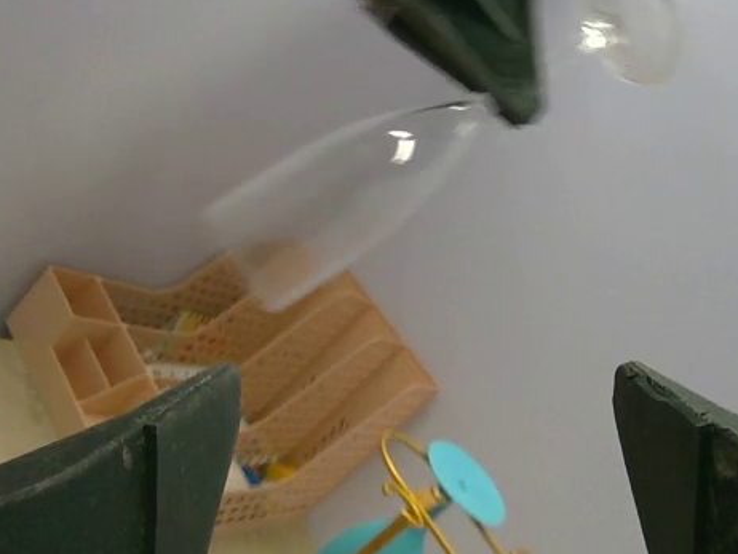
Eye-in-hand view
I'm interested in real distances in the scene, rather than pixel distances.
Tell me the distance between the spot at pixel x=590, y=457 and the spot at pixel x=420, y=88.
Roughly 549 mm
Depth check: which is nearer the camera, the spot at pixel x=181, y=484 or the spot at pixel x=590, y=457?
The spot at pixel x=181, y=484
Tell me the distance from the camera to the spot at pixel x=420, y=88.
Roughly 899 mm
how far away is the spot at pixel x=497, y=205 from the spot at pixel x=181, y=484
Roughly 779 mm
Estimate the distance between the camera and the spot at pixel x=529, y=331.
Roughly 791 mm
